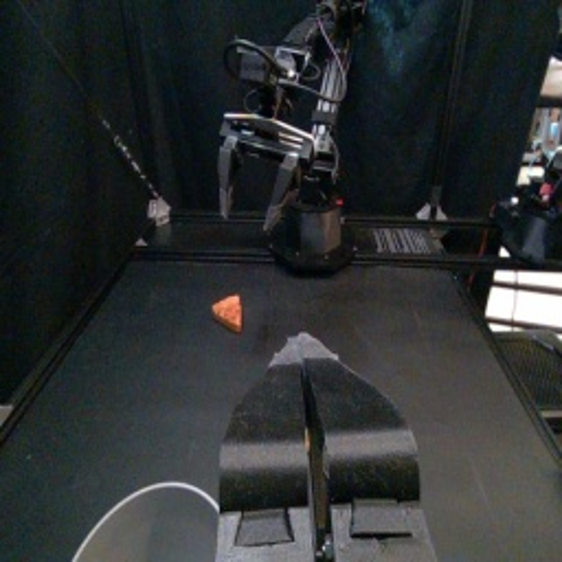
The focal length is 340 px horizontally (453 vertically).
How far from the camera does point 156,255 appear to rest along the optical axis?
873 millimetres

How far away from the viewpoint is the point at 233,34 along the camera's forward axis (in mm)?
929
